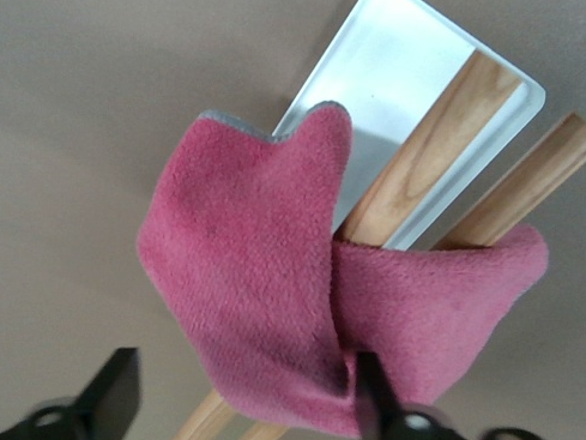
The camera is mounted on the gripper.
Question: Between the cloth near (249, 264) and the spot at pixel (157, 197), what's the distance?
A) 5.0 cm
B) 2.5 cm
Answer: A

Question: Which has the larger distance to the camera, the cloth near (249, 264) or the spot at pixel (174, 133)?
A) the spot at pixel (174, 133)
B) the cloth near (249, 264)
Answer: A

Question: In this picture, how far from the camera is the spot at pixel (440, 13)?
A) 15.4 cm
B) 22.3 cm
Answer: B

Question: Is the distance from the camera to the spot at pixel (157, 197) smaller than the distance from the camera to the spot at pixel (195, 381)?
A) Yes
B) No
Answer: A

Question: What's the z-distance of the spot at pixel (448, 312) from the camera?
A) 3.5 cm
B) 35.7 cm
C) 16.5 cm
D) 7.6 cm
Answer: C

